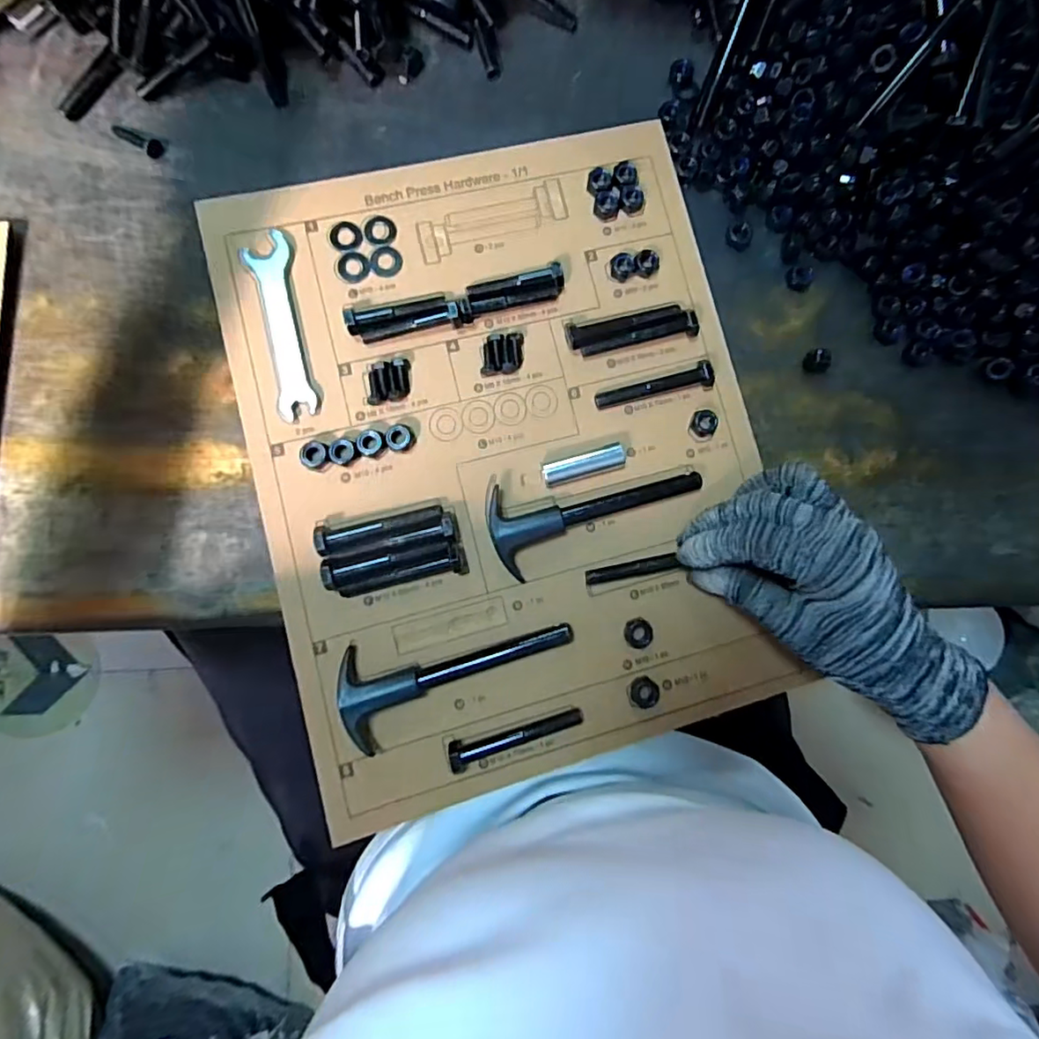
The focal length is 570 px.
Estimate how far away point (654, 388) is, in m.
0.347
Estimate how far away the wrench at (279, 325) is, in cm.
34.1
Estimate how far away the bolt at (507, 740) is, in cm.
32.2
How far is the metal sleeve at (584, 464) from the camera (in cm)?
34.5
